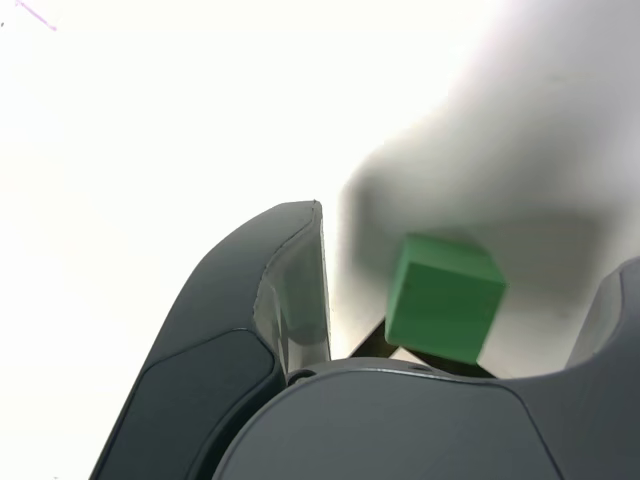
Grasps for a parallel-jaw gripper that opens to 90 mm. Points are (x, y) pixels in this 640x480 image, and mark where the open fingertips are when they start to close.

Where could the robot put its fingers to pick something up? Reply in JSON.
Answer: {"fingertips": [[402, 353], [480, 200]]}

